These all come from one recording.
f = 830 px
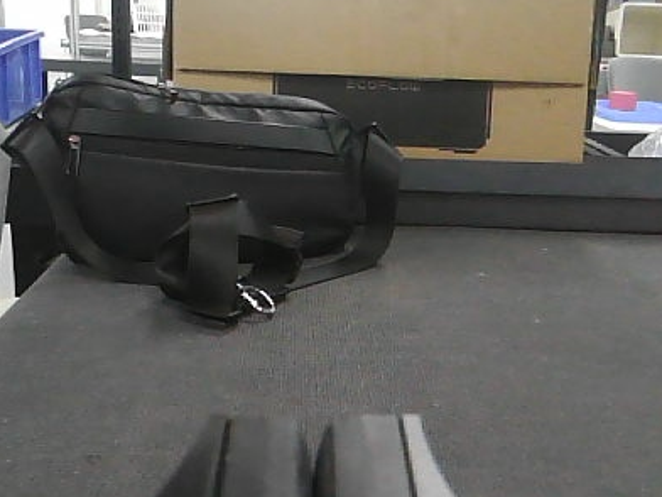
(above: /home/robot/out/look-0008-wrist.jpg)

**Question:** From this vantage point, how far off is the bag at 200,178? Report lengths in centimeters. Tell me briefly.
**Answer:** That's 74.1 centimeters.

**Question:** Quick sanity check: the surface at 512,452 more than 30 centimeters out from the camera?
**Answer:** yes

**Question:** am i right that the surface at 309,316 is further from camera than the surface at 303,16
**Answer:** no

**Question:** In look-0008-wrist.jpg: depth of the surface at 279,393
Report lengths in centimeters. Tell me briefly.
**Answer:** The surface at 279,393 sits about 52.1 centimeters away.

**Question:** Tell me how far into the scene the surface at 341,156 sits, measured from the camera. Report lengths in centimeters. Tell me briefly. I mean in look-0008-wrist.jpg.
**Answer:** The depth is 78.4 centimeters.

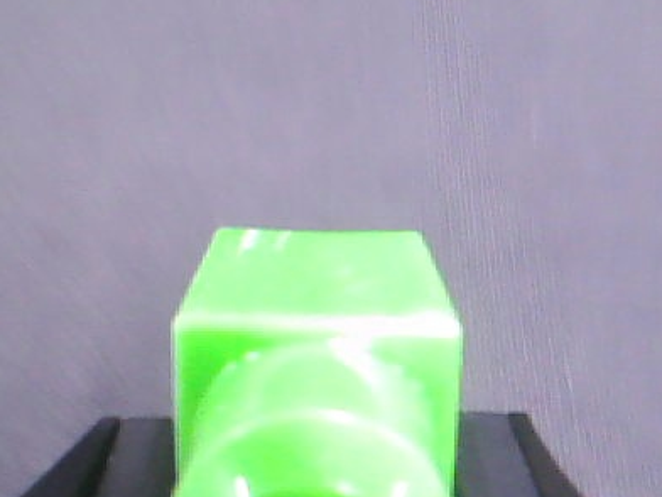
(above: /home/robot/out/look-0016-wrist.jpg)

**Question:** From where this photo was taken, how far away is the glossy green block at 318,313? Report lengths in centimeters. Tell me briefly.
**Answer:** It's about 9.6 centimeters away.

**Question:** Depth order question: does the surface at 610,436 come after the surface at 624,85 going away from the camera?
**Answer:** no

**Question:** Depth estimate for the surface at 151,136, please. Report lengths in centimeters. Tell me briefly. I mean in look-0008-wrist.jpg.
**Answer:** About 73.5 centimeters.

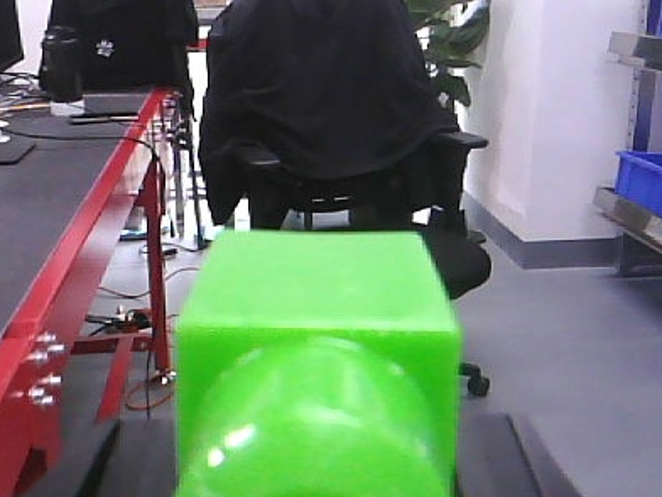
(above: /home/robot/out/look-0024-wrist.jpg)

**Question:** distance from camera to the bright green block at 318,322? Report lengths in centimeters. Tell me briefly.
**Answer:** Roughly 9.2 centimeters from the viewpoint.

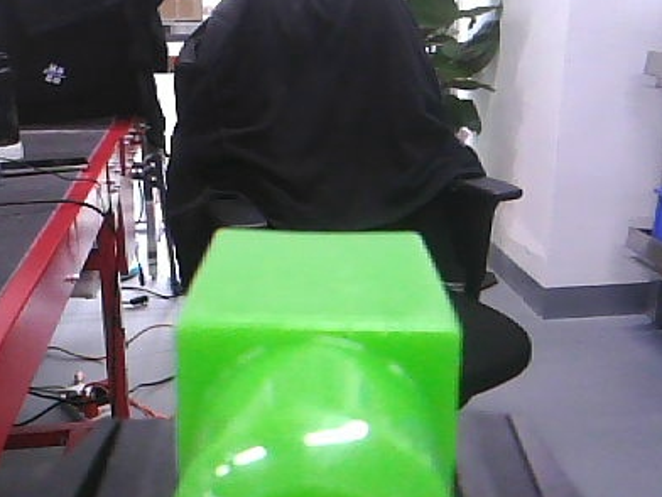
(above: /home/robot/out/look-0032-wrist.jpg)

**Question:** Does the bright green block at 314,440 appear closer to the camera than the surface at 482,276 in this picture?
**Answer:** yes

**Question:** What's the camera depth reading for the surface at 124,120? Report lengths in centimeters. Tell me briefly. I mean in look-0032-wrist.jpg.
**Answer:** I'd estimate 202.5 centimeters.

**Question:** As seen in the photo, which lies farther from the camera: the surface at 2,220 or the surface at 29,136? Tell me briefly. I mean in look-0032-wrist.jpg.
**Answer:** The surface at 29,136 is further.

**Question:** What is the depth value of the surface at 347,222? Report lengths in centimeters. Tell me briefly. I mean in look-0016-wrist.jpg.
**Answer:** Estimated at 32.5 centimeters.

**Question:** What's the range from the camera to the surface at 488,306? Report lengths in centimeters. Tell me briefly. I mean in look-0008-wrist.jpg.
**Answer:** It's about 68.3 centimeters away.

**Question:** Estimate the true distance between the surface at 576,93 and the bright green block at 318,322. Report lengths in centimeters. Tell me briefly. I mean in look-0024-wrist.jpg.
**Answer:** The distance is about 301.1 centimeters.

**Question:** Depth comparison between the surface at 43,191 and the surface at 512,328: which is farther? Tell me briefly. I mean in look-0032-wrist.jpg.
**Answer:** The surface at 512,328 lies farther out.

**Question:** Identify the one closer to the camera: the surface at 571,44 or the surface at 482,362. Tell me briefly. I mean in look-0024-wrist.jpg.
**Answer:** Pretty sure it's the surface at 482,362.

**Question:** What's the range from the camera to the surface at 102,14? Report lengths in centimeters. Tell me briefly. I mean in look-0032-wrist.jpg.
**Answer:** Close to 184.4 centimeters.

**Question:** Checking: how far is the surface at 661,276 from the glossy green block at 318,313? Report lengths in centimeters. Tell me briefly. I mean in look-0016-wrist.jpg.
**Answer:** 25.6 centimeters or so.

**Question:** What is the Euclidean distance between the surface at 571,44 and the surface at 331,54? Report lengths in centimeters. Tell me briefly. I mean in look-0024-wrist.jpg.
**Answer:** Roughly 104.4 centimeters in a straight line.

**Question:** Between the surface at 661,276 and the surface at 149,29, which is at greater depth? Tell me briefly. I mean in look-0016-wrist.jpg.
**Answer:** the surface at 149,29

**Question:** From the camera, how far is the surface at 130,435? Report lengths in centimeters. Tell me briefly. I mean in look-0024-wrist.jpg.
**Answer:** About 10.6 centimeters.

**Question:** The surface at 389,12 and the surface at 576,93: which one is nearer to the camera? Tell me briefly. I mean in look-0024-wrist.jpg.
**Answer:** That would be the surface at 389,12.

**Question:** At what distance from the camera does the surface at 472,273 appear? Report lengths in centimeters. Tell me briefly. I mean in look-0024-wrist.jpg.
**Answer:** The depth is 203.8 centimeters.

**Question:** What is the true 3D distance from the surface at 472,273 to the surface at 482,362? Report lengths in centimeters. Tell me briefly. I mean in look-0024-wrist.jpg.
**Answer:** Straight line: 50.8 centimeters.

